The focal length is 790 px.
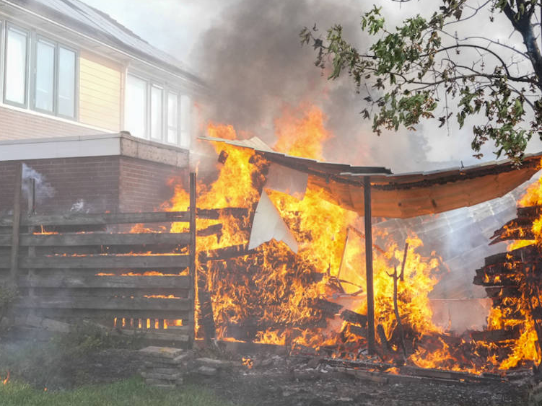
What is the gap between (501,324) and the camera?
35.6ft

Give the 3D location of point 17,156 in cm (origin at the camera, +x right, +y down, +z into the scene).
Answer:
(-443, -81, 1366)

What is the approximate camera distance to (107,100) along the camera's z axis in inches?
851

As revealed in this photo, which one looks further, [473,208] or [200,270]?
[473,208]

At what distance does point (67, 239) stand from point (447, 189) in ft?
17.7

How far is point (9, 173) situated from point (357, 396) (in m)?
7.85

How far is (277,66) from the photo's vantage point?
18830 mm

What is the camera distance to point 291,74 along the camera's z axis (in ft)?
61.7

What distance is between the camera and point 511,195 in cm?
2348

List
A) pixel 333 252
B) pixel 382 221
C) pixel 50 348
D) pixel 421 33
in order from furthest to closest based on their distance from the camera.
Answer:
1. pixel 382 221
2. pixel 333 252
3. pixel 50 348
4. pixel 421 33

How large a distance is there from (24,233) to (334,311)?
4.69m

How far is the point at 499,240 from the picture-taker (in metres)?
10.8

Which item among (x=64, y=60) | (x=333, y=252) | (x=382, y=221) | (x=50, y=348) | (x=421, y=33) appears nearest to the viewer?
(x=421, y=33)

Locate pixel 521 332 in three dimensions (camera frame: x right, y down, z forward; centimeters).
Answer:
(329, 168, 1071)

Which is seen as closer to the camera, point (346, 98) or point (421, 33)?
point (421, 33)

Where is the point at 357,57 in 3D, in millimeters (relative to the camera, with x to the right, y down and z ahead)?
(942, -1598, 8578)

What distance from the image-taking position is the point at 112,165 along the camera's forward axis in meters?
12.9

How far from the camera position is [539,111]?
27.5 ft

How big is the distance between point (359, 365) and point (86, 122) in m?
12.8

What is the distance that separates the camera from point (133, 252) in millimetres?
11038

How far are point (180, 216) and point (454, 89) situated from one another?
4.11m

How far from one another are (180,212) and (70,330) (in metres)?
2.19
